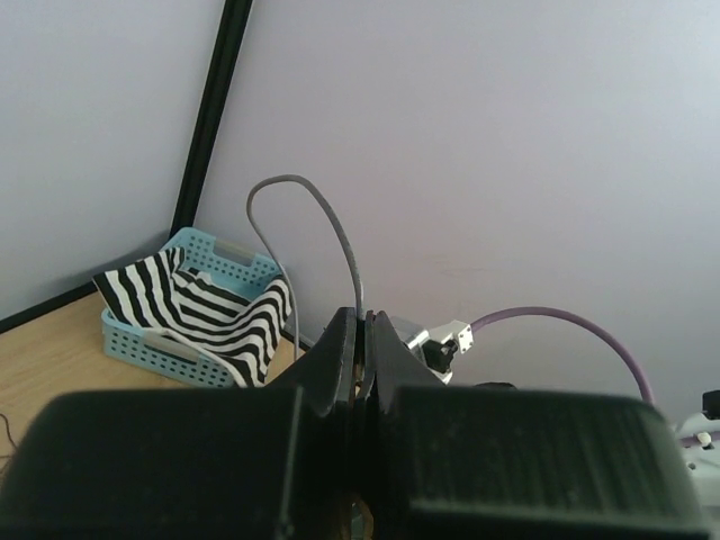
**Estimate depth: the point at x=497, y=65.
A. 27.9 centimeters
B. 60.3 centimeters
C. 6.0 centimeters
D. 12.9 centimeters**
B

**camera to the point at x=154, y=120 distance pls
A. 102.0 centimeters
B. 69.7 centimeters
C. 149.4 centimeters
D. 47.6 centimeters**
B

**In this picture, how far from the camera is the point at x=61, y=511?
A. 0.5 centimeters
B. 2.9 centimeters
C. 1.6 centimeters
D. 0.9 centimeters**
B

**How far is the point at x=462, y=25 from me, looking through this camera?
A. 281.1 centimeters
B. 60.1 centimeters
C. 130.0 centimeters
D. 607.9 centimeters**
B

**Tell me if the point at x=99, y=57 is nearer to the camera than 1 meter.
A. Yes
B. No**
A

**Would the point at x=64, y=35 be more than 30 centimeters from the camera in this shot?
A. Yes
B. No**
A

